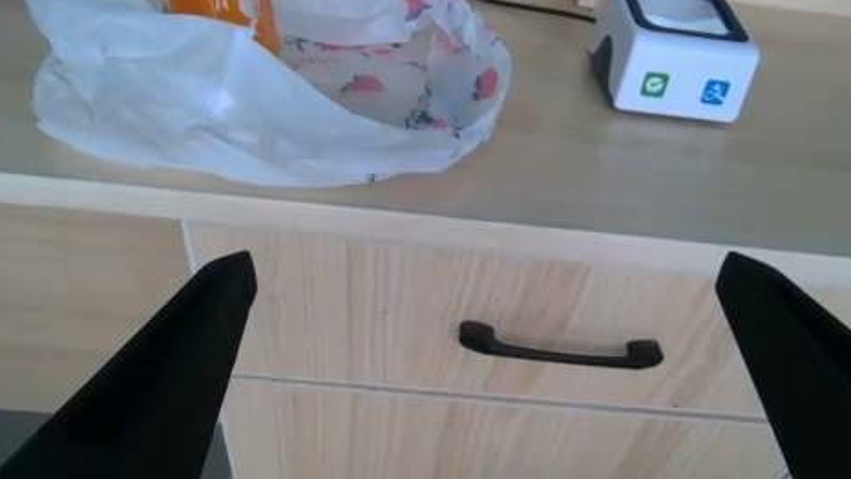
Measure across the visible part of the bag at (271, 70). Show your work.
True size ≈ 27.8 cm
Edges: (41, 70), (510, 70)
Size in pixels = 510 − 41 = 469 px
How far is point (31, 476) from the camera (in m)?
0.070
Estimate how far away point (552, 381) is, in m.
0.410
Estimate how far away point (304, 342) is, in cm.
38.7
